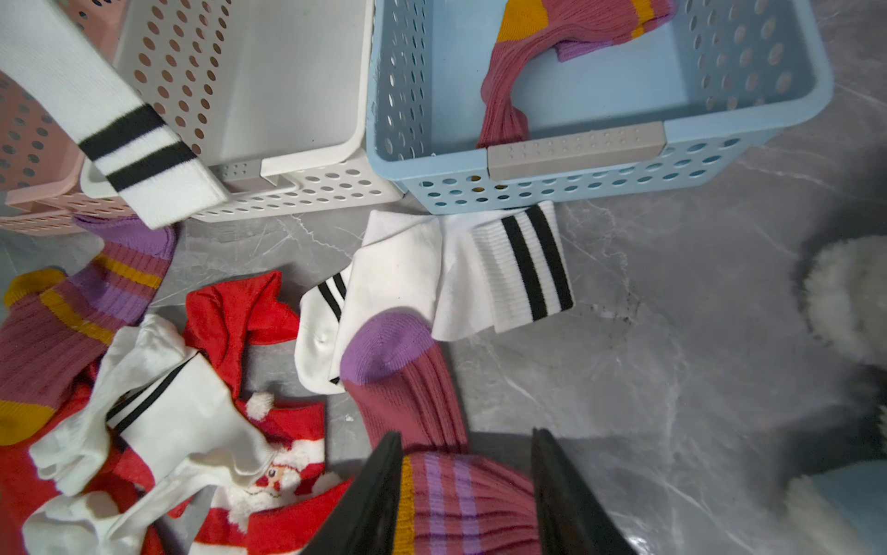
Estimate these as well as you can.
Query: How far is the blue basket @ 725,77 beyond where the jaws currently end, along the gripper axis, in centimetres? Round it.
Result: About 16 centimetres.
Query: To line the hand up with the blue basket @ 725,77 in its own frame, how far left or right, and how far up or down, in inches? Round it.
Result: 6 inches to the right, then 4 inches up.
